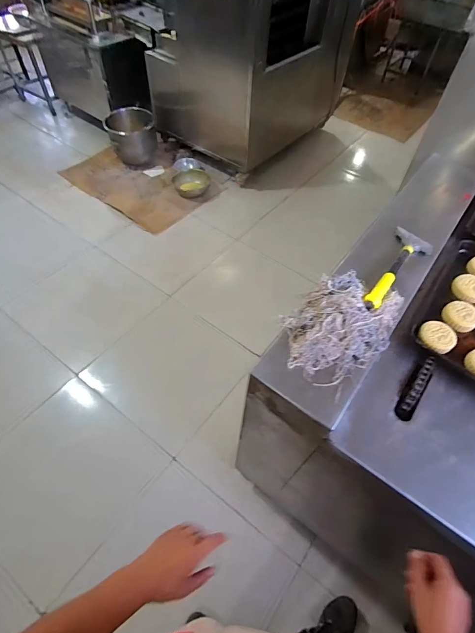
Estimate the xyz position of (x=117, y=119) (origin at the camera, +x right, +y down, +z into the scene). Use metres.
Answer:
(-0.830, -1.364, 2.442)

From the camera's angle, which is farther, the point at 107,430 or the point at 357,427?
the point at 107,430

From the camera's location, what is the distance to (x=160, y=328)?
1690mm

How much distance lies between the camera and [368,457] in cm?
59.5

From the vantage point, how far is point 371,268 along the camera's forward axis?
78.2 centimetres

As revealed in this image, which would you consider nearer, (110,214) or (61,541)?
(61,541)

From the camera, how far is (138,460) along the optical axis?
1.44m

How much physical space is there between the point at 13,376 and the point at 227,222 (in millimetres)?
1458

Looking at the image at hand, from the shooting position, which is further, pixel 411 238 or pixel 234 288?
pixel 234 288

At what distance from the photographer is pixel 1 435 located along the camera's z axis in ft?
4.66

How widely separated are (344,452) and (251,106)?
207.2 cm

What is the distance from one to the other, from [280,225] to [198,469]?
1.51 m

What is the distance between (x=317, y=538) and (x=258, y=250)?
1.57 meters

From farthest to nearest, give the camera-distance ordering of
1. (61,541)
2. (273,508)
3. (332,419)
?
1. (61,541)
2. (273,508)
3. (332,419)

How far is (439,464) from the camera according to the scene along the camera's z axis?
0.59 m

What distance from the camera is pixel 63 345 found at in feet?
5.98

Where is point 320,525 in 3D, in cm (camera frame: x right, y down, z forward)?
(30.5, 76.8, 121.9)

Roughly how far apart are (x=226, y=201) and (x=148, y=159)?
77.7cm

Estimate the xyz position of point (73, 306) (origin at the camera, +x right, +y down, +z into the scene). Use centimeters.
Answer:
(-86.7, -5.0, 184.2)

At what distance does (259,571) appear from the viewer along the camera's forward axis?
1.18 metres

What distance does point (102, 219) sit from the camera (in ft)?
6.99

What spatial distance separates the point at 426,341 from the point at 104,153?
2560 millimetres

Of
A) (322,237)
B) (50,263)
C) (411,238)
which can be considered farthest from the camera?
(322,237)
